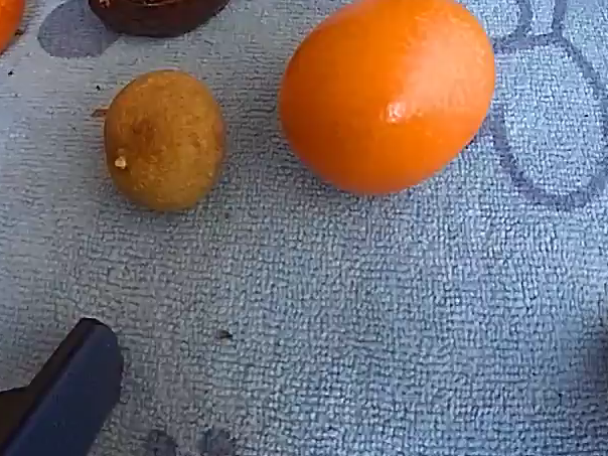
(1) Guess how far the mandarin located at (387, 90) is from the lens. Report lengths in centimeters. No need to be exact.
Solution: 11 cm
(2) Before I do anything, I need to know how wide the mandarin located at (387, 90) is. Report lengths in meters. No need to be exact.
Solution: 0.04 m
